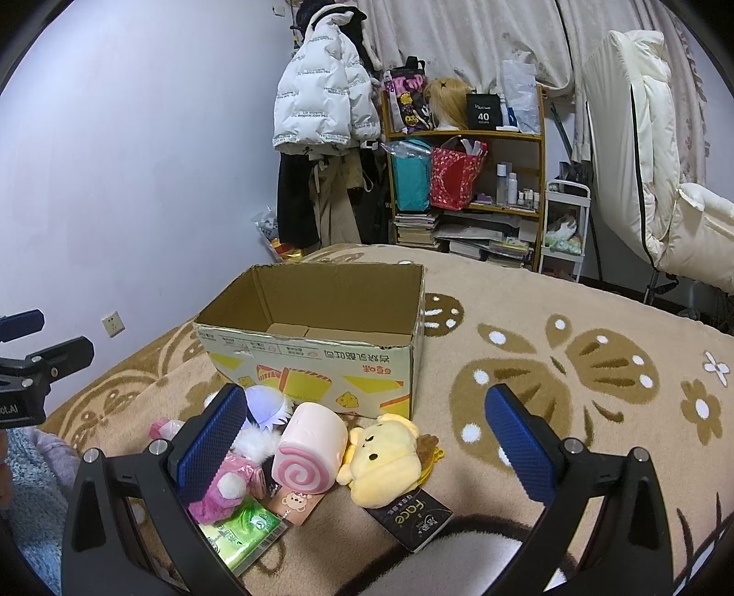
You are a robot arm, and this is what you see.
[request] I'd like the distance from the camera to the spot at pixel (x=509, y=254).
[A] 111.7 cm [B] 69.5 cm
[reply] A
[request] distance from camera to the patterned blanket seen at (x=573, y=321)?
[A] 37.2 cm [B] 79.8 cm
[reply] A
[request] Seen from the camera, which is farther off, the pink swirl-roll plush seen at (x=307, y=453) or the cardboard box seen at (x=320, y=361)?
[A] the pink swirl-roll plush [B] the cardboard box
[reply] B
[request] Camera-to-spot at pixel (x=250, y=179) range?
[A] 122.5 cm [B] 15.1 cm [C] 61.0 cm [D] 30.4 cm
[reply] A
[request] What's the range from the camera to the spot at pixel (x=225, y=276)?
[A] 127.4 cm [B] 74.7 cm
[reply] A
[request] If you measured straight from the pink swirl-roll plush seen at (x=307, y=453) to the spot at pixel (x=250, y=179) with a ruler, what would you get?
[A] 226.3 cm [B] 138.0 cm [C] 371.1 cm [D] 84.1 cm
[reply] B
